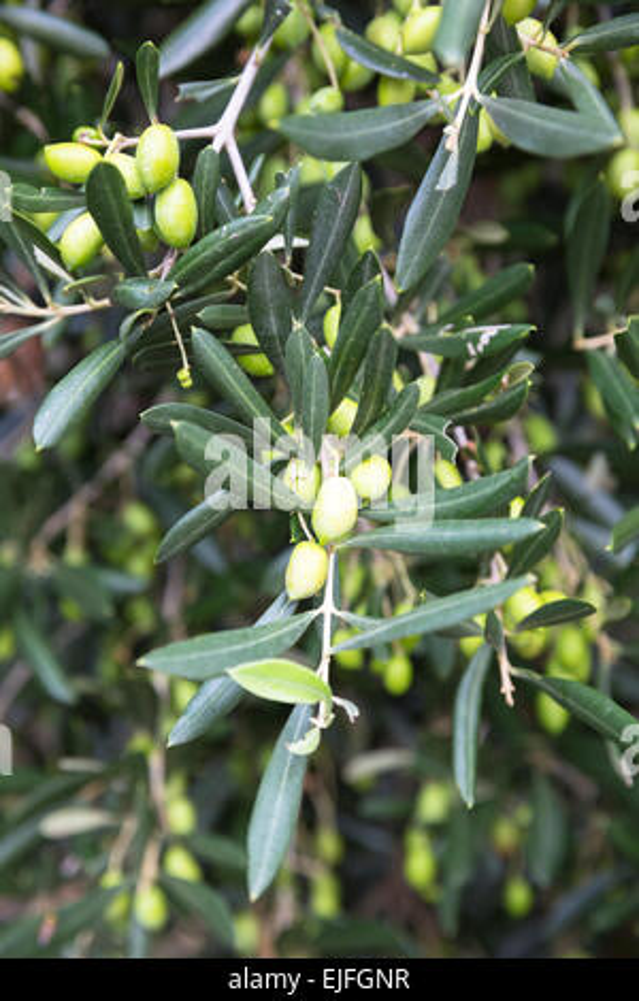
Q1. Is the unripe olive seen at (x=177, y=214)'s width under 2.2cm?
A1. yes

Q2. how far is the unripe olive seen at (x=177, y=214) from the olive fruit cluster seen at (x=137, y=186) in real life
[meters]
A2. ~0.02m

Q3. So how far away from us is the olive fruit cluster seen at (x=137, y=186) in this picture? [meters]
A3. ~0.45m

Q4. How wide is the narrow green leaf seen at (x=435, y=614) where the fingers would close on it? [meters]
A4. ~0.01m

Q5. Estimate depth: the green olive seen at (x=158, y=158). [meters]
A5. ~0.43m

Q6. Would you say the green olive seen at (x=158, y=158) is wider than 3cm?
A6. no

